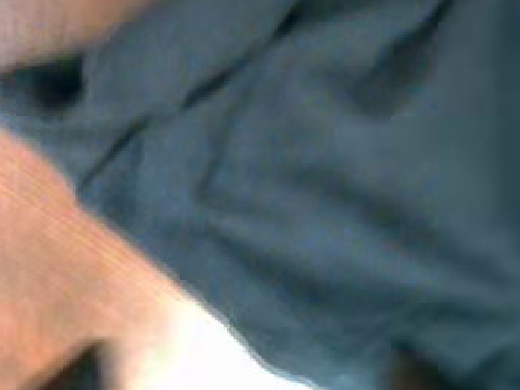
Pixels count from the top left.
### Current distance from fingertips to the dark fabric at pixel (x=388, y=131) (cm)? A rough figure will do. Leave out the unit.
11

